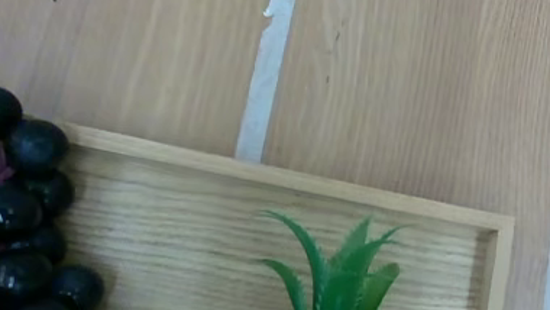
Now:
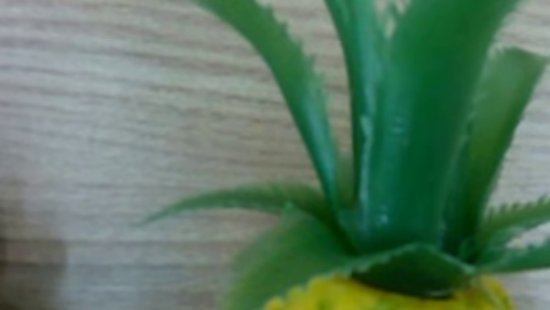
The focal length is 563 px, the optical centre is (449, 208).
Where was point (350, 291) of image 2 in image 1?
out of view
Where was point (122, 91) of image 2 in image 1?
[204, 269]
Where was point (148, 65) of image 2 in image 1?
[218, 258]
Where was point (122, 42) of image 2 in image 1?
[207, 246]
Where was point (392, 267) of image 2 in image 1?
out of view
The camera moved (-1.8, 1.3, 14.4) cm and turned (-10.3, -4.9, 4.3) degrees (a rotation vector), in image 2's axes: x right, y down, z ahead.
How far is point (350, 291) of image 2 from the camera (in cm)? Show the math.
In image 1: out of view, so can't triangulate
Estimated depth ≈ 8.0 cm
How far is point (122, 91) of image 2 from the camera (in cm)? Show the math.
In image 1: (204, 269)
Lens distortion: small
Without the rotation = (204, 269) rotated by (10.3, 4.9, -4.3) degrees = (262, 183)
Shift in x = 262 - 122 = 140 px
Pixels from centre = 262 - 449 = -187 px
Depth = (focal length · move right - pixels from centre · move ahead) / shift = (563 · (-1.8) - (-187) · 14.4) / 140 = (-1013.4 - (-2692.8)) / 140 = 1679.4 / 140 = 12.0 cm
